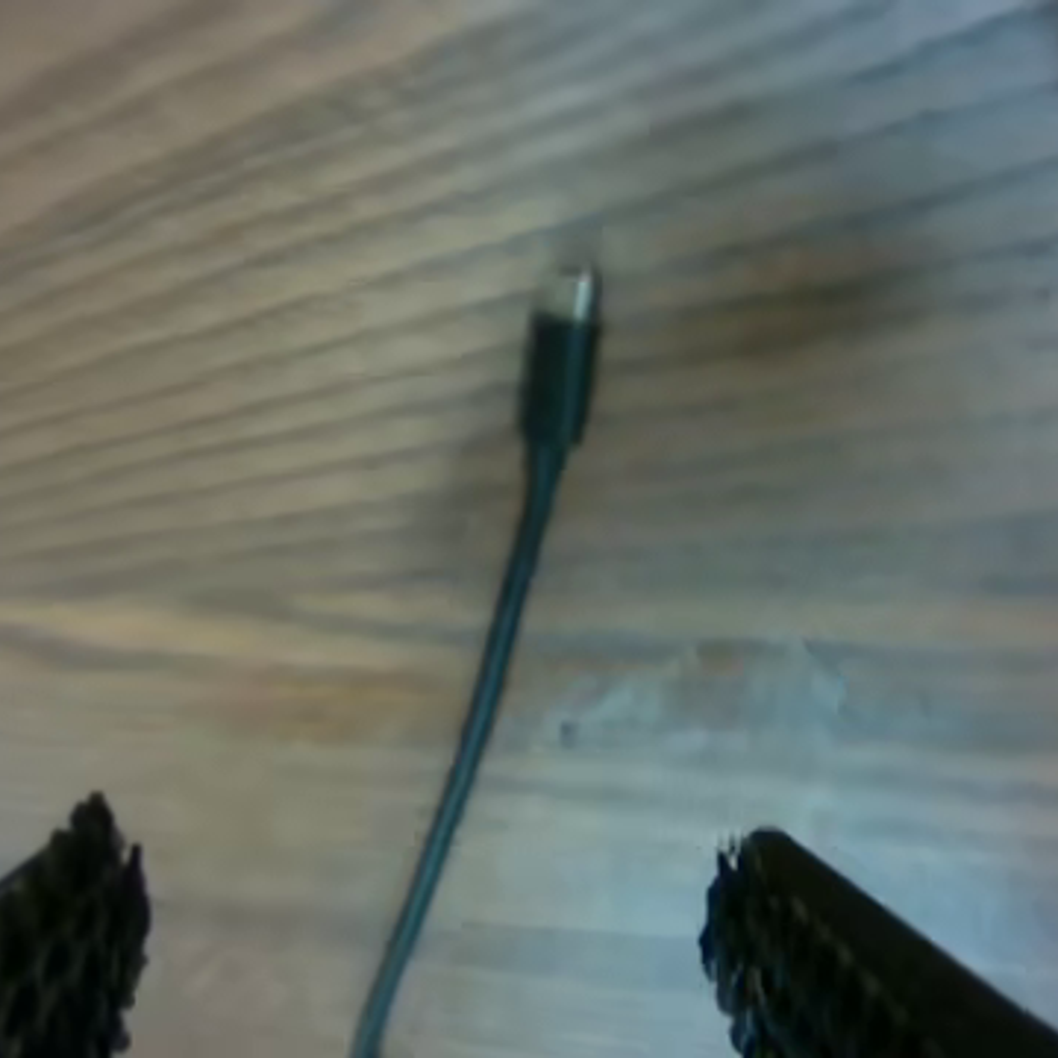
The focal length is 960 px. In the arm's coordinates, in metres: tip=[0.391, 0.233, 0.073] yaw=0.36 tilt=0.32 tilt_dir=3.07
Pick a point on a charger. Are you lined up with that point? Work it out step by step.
Charger: pixel (486, 683)
Spot straight below the gripper: (586, 600)
Offset right in the image ≈ -0.018 m
Offset up in the image ≈ -0.019 m
Image right, in the arm's axes = (cos(yaw), sin(yaw)) = (cos(0.36), sin(0.36)) = (0.936, 0.352)
Image up, in the arm's axes = (-sin(yaw), cos(yaw)) = (-0.352, 0.936)
Move = offset right × image right + offset up × image up = -0.018 × (0.936, 0.352) + (-0.019) × (-0.352, 0.936) = (-0.010, -0.024) m
Goal = tip + move = (0.391, 0.233) + (-0.010, -0.024) = (0.381, 0.209) m
Length of the move = √((-0.010)² + (-0.024)²) = 0.026 m
Lined up (within 0.02 m)? 0.026 ≥ 0.02, so no
